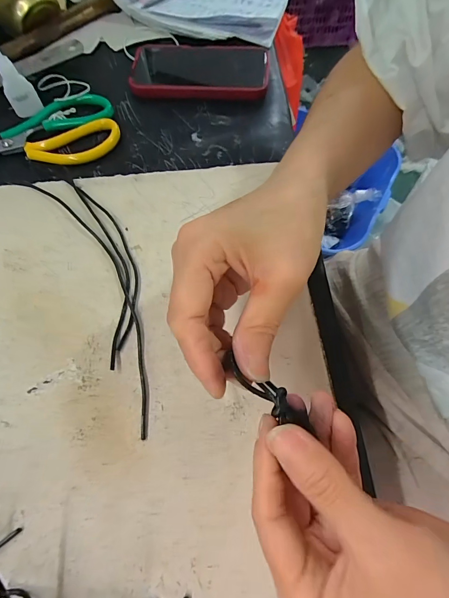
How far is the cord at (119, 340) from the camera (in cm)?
26.4
